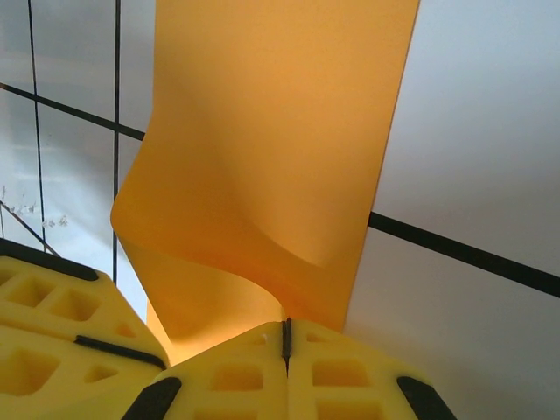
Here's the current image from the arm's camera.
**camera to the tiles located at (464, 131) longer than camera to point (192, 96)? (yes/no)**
no

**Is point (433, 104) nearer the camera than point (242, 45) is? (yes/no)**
yes

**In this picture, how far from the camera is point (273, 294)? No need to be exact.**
approx. 11 centimeters

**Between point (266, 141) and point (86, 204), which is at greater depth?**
point (86, 204)

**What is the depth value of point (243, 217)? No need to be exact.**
approx. 12 centimeters

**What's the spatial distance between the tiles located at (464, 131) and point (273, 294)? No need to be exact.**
approx. 7 centimeters

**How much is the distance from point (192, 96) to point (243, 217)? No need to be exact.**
approx. 5 centimeters

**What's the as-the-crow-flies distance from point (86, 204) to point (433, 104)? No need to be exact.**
approx. 18 centimeters

